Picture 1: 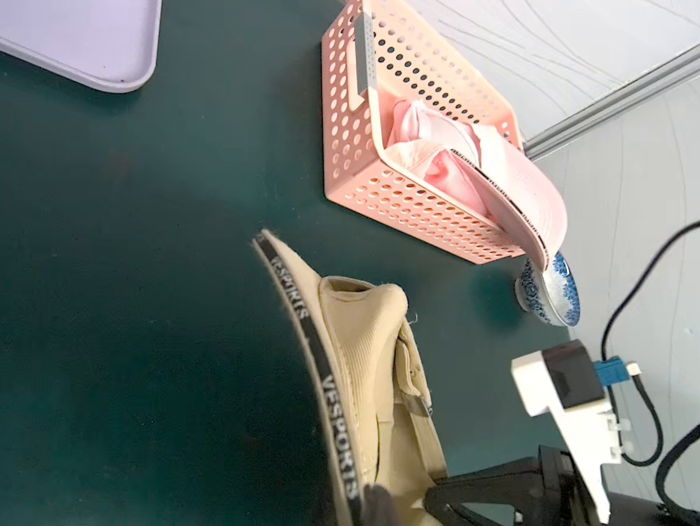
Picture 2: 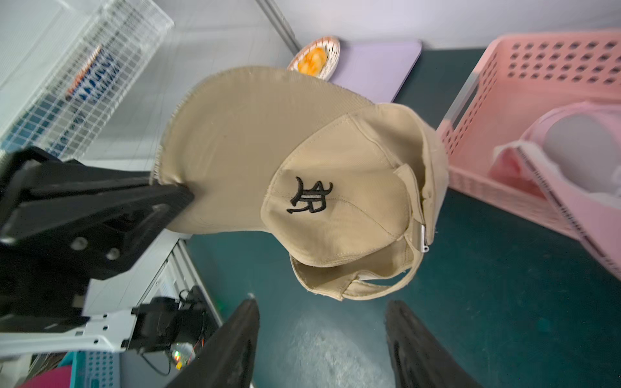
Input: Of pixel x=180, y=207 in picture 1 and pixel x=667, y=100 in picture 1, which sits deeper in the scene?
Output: pixel x=667, y=100 in picture 1
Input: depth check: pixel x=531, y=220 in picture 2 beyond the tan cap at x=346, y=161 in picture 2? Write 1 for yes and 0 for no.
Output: 1
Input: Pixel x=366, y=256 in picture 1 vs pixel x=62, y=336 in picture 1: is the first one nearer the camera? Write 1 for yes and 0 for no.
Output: 0
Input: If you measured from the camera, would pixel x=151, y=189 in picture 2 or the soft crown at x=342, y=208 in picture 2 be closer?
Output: pixel x=151, y=189 in picture 2
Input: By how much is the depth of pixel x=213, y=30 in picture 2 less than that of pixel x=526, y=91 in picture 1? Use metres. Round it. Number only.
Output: 0.14
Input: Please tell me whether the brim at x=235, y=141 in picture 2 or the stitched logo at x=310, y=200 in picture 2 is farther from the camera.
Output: stitched logo
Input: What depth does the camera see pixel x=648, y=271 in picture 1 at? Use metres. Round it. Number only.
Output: 0.67
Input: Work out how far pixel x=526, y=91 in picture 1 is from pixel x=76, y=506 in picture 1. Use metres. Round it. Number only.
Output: 0.79
